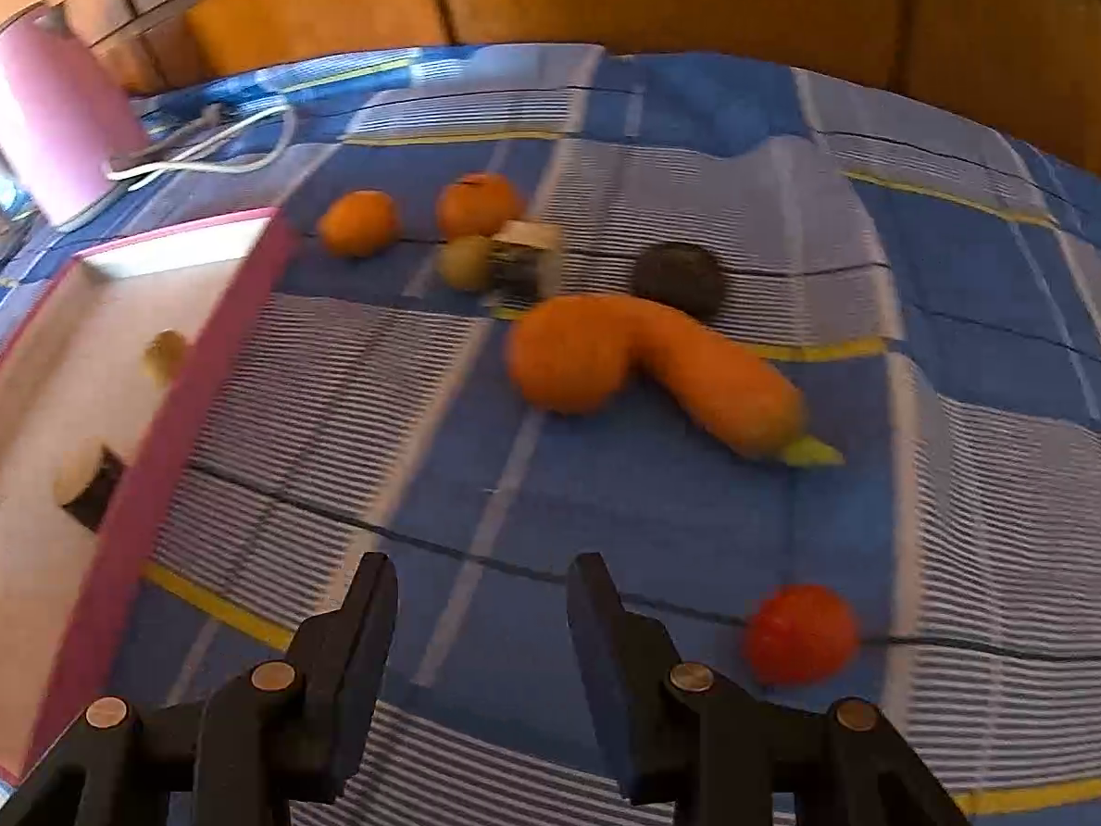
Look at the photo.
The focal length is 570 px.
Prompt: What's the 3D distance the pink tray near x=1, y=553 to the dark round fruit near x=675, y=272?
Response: 0.345m

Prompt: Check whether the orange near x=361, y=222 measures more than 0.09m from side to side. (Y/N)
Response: N

